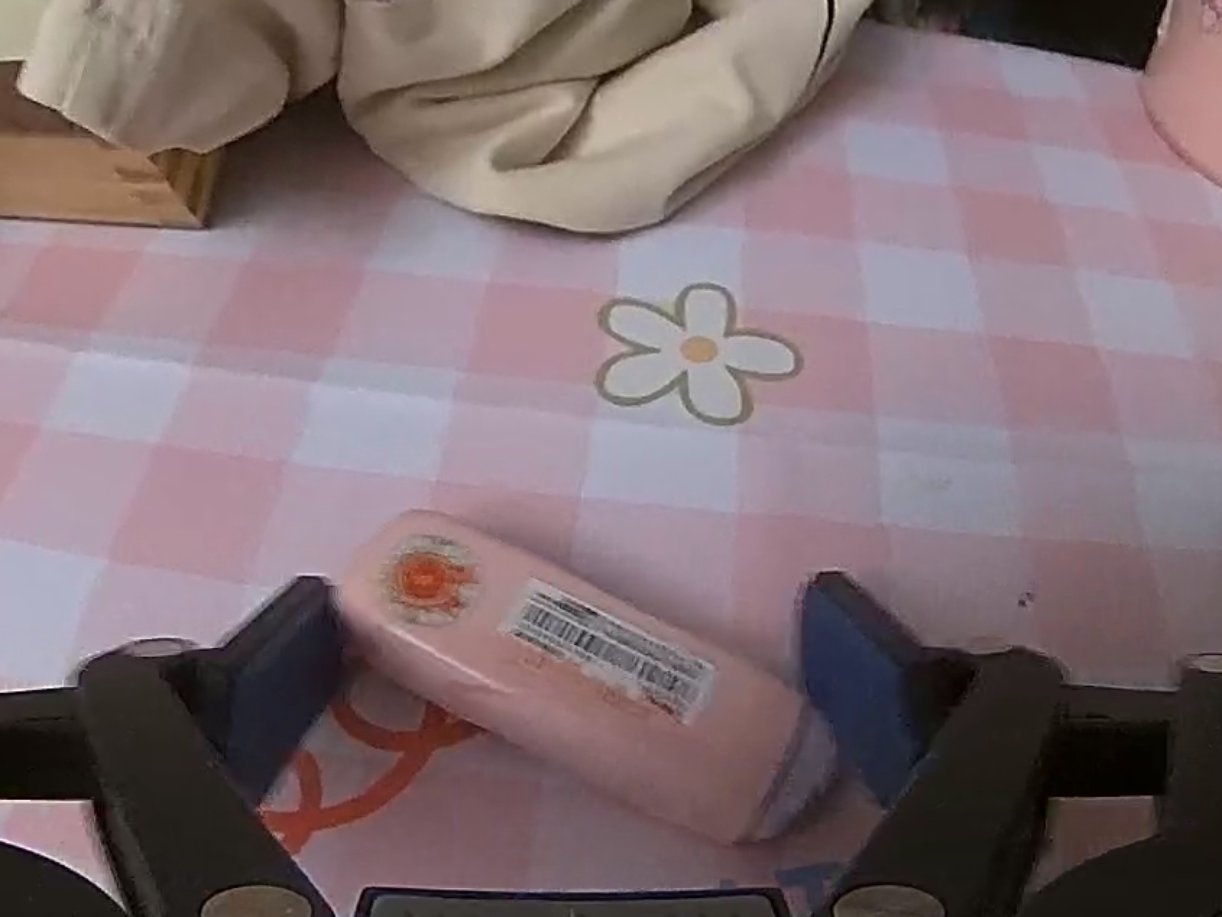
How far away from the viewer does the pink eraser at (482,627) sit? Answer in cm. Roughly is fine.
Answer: Around 14cm.
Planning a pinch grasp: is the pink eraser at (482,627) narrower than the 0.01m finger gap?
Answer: No.
